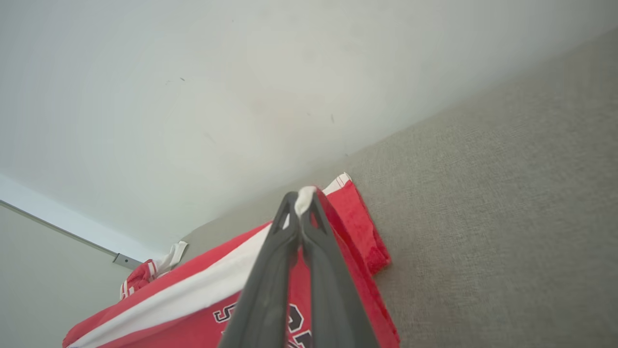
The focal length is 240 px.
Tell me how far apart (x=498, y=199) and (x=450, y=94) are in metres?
0.28

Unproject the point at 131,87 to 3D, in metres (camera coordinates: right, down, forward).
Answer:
(-0.375, -0.220, 0.479)

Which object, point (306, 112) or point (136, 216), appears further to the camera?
point (136, 216)

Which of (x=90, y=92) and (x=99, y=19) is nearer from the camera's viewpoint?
(x=99, y=19)

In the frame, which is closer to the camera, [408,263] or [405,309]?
[405,309]

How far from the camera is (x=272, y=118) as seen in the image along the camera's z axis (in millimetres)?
482

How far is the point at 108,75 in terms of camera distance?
1.524ft

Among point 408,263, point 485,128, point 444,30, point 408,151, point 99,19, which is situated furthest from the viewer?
point 99,19

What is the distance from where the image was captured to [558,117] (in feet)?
0.65

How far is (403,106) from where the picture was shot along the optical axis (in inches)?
16.73

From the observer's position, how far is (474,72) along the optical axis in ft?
1.20

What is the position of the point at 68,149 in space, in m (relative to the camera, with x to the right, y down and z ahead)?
(-0.694, -0.123, 0.642)

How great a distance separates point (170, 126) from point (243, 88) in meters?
0.22

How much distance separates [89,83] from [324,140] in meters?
0.52

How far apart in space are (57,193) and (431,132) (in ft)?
4.00

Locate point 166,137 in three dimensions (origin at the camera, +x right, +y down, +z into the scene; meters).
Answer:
(-0.347, -0.133, 0.560)

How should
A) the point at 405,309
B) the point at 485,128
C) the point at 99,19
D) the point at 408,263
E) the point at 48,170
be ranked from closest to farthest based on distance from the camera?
the point at 405,309, the point at 408,263, the point at 485,128, the point at 99,19, the point at 48,170

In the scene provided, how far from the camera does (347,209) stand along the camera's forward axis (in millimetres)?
291

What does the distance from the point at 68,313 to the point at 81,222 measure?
355 millimetres

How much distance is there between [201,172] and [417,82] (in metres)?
0.55

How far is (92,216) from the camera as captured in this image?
0.90 meters

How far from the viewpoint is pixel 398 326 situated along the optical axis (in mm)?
178

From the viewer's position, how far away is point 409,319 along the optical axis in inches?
6.95
